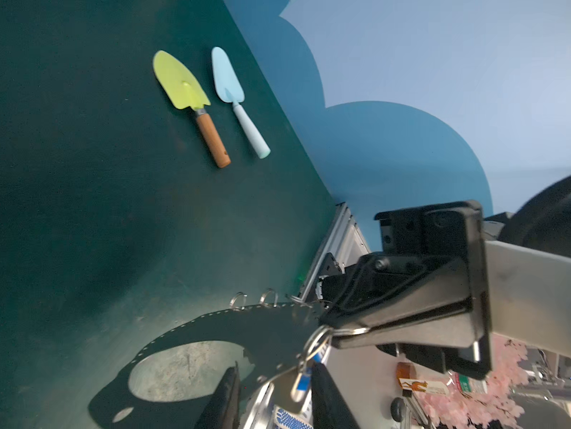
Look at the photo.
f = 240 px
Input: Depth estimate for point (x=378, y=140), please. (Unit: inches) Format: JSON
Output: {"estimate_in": 24.6}
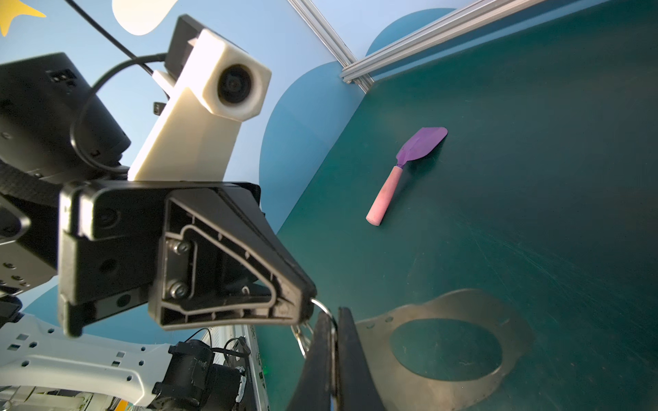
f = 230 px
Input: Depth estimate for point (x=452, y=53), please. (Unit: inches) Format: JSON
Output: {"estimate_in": 20.0}
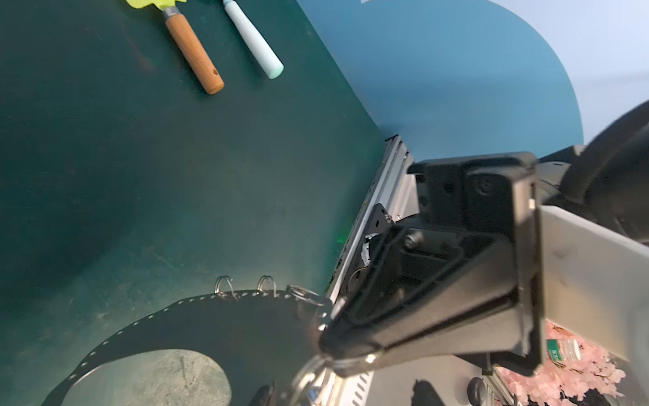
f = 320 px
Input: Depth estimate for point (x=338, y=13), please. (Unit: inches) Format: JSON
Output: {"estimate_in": 23.8}
